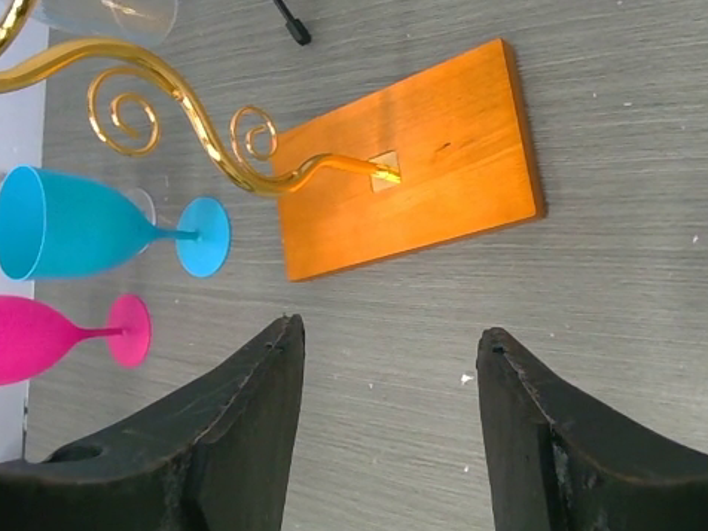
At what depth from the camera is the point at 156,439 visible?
8.0 cm

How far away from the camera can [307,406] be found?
0.526 m

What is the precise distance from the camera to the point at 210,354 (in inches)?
23.52

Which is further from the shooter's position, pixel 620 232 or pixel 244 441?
pixel 620 232

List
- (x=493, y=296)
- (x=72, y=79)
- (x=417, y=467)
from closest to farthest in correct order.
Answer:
(x=493, y=296) < (x=417, y=467) < (x=72, y=79)

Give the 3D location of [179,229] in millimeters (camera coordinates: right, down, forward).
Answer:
(-158, -32, 597)

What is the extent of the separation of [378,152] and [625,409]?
23.9 cm

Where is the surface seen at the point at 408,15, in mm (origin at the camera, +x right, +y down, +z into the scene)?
(41, -186, 474)

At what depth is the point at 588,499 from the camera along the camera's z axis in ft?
0.198

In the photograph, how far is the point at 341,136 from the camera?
485 mm

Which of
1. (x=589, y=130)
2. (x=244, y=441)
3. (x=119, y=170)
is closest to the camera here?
(x=244, y=441)

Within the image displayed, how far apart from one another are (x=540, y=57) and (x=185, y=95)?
0.751ft

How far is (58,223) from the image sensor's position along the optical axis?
1.525 ft

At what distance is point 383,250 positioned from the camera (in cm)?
45.9

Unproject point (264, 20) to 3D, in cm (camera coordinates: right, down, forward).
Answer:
(-7.8, -21.5, 56.8)

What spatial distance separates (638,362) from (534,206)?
0.112m

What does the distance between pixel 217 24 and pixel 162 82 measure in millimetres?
323

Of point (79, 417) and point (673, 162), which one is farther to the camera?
point (79, 417)

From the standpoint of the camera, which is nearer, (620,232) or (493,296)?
(620,232)

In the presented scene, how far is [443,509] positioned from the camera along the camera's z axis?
0.446m

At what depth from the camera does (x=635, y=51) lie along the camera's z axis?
0.373 metres

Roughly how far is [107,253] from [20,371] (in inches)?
5.97

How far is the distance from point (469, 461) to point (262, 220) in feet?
0.871
